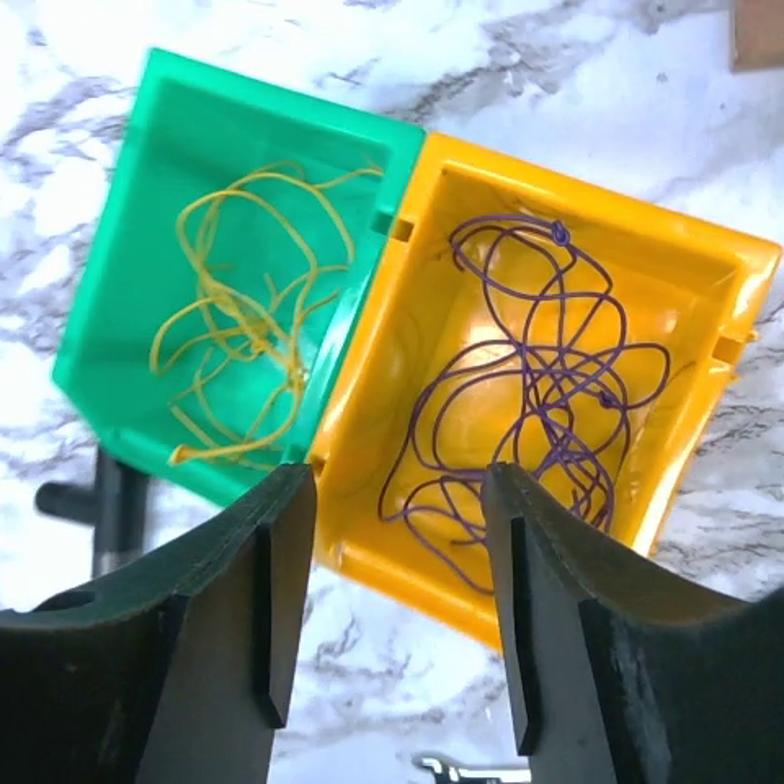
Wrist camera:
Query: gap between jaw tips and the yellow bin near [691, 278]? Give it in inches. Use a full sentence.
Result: The separation between the fingertips and the yellow bin near [691, 278] measures 5.8 in.
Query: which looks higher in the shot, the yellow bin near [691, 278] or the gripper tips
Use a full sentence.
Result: The yellow bin near [691, 278] is higher in the shot.
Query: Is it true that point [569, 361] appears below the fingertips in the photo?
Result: No.
